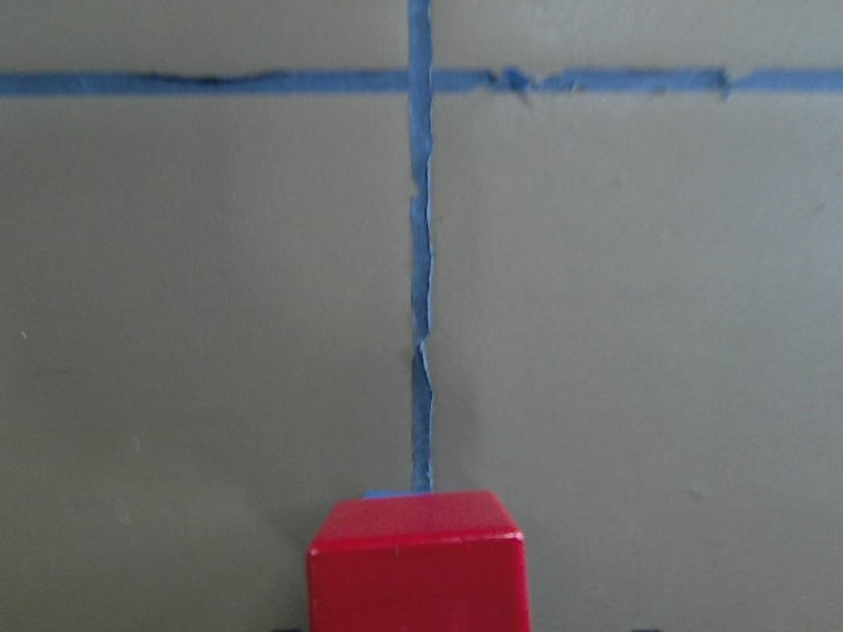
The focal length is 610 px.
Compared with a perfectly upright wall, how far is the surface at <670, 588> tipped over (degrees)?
90 degrees
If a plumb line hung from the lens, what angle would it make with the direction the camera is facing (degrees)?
5 degrees
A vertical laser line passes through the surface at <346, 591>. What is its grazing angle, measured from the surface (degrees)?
86 degrees
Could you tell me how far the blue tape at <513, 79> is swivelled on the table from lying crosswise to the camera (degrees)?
1 degree
